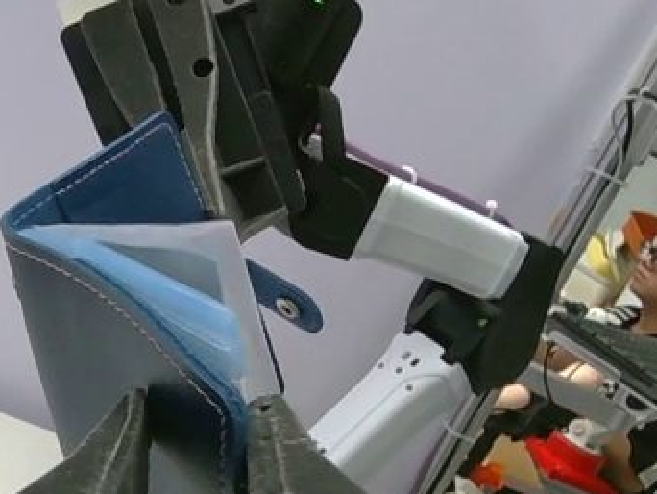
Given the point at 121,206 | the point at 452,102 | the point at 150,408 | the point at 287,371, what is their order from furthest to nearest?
the point at 287,371
the point at 452,102
the point at 121,206
the point at 150,408

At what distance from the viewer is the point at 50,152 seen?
790 millimetres

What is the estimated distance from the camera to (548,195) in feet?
2.86

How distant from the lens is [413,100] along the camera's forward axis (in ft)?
2.69

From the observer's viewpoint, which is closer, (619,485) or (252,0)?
(252,0)

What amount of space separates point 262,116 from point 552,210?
0.63 metres

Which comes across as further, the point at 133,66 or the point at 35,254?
the point at 133,66

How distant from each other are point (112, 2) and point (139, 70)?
0.099 ft

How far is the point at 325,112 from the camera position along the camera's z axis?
411 millimetres

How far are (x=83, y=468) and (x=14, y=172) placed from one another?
76.6 centimetres

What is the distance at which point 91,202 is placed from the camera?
0.614 ft

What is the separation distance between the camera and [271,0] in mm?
380

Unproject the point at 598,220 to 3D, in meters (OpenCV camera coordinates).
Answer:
(0.293, -0.027, 0.866)

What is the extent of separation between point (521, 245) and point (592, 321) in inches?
10.96

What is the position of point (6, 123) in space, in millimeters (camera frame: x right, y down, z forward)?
(-341, -131, 777)

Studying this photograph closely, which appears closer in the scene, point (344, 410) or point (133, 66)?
point (133, 66)

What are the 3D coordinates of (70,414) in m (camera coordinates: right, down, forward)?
(-0.059, 0.038, 0.165)

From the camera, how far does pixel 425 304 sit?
0.63 meters

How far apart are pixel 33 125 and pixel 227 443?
29.19 inches

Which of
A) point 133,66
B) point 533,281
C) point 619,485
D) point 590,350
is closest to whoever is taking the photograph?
point 133,66

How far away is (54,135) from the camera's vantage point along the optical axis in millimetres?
787

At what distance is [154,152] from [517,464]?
1.09 meters

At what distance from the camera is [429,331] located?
24.44 inches
